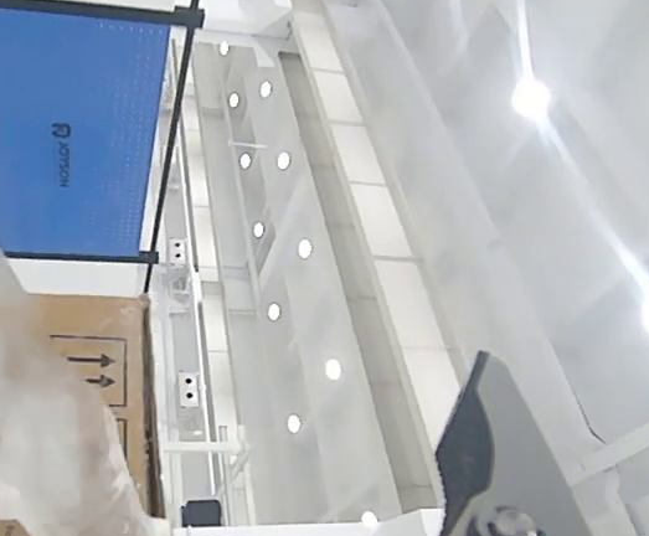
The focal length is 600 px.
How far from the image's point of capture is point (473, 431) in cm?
11.2

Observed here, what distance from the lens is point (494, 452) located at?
103 mm

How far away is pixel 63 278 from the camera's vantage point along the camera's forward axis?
10.729ft

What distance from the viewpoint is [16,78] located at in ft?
7.66

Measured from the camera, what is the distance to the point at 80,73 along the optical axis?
2379mm
